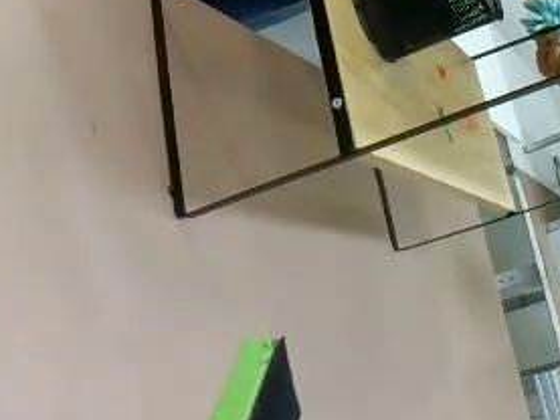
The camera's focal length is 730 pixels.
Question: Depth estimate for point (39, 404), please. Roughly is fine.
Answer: 425 millimeters

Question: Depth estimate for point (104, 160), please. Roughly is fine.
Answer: 553 millimeters

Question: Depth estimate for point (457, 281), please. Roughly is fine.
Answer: 1153 millimeters

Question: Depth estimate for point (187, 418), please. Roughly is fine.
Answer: 529 millimeters

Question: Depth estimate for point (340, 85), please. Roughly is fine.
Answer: 519 millimeters

